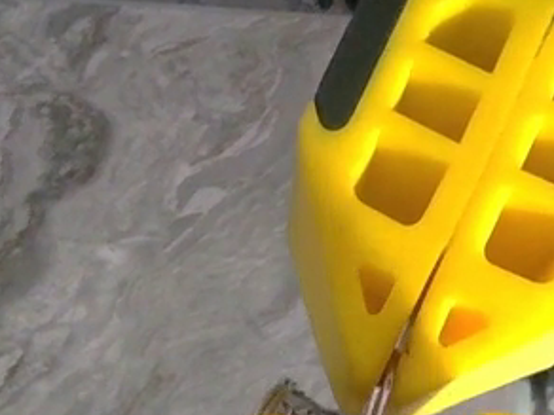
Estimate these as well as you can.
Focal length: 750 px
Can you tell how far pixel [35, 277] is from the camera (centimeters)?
~47.5cm
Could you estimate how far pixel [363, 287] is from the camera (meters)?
~0.095m
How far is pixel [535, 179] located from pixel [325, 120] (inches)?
~1.1in
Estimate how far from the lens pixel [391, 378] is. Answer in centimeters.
~9.3cm
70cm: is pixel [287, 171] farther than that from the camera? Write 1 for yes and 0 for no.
0
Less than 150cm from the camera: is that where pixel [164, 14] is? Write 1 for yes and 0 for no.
1
